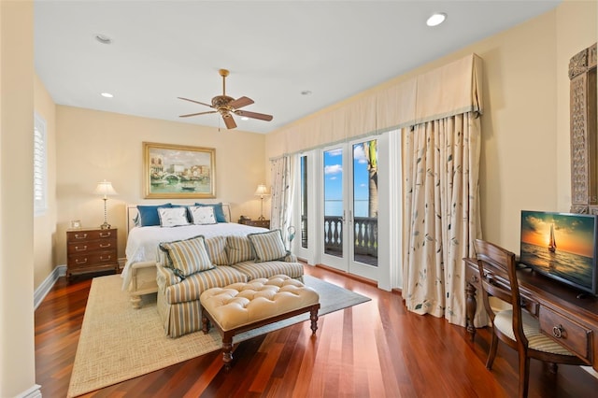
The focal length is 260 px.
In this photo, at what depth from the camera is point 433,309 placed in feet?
9.48

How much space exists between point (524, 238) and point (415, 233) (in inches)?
40.8

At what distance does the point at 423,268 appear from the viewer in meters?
2.96

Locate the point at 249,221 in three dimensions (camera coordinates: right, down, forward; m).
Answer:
(-1.11, 0.51, 5.84)

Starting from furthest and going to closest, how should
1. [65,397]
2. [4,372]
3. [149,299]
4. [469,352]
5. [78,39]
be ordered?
1. [149,299]
2. [78,39]
3. [469,352]
4. [65,397]
5. [4,372]

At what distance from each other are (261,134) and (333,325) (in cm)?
495

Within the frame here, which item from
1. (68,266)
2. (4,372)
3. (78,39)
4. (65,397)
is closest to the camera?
(4,372)

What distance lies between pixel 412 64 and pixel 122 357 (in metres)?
4.08

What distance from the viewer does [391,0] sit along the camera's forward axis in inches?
82.0

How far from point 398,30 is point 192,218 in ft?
13.9

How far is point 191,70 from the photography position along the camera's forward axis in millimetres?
3186

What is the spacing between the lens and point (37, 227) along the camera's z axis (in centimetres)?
340

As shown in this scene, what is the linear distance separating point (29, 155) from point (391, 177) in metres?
3.54

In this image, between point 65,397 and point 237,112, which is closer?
point 65,397

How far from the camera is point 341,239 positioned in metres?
4.62

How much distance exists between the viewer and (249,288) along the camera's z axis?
2.49 metres

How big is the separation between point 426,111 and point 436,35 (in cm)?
72

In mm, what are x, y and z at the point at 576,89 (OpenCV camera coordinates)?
(2036, -804, 1927)

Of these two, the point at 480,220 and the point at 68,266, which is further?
the point at 68,266

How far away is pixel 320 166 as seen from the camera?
503cm

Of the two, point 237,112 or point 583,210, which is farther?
point 237,112

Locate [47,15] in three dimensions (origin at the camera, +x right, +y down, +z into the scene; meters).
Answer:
(-2.12, -1.55, 2.22)

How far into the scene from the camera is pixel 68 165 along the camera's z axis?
14.7 ft
